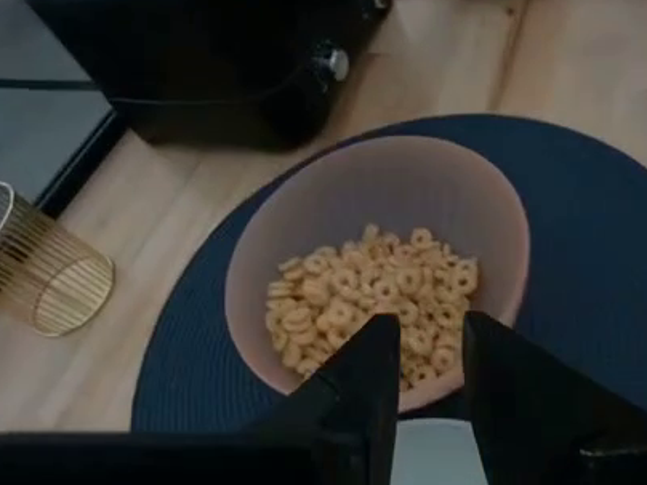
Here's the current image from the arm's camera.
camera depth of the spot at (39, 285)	41 centimetres
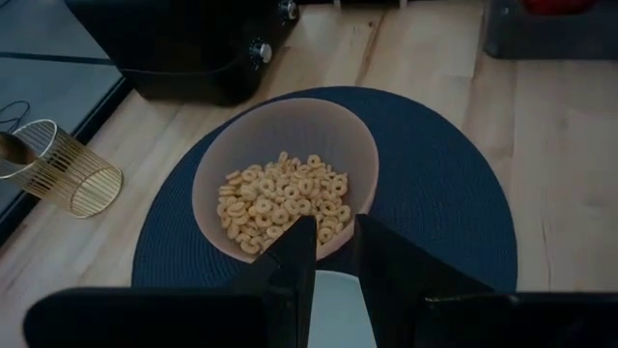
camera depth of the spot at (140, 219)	37 centimetres
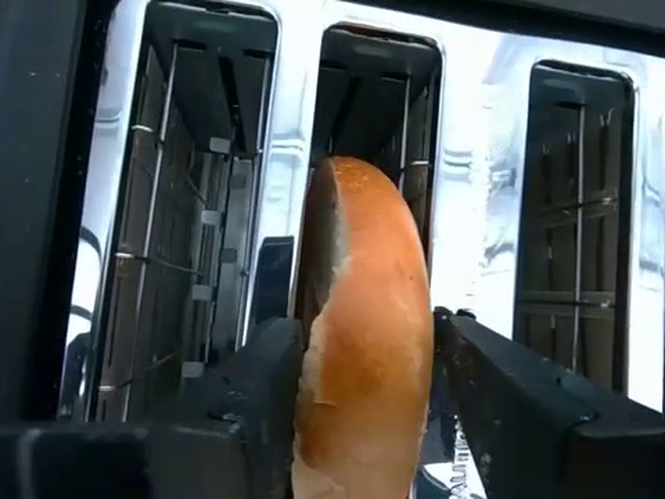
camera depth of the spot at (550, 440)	6 centimetres
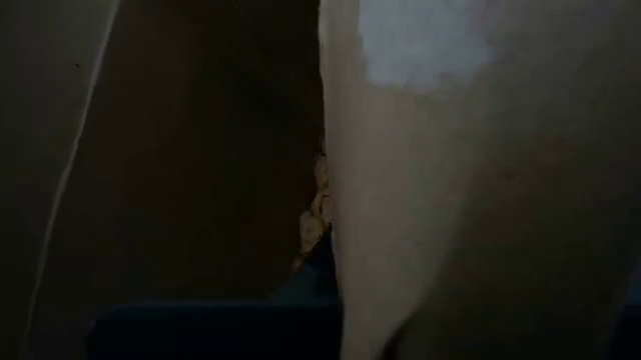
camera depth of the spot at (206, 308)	4 centimetres
